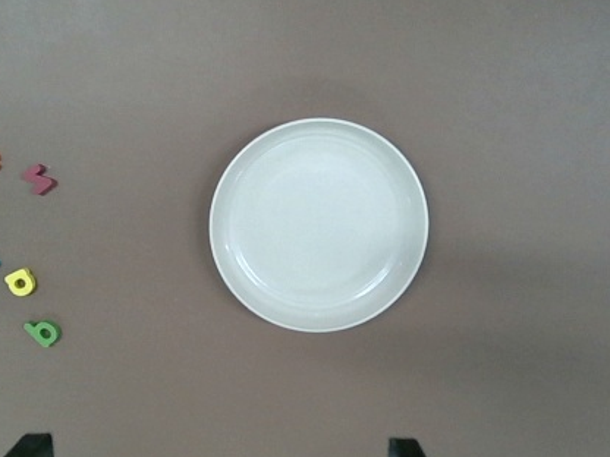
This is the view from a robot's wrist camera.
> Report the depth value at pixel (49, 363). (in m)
0.567 m.
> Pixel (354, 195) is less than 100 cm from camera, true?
Yes.
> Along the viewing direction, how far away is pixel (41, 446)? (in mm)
136 mm.
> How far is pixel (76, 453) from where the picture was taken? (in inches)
23.2 in.
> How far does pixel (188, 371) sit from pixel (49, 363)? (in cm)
14.6 cm.
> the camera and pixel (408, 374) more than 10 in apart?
Yes.
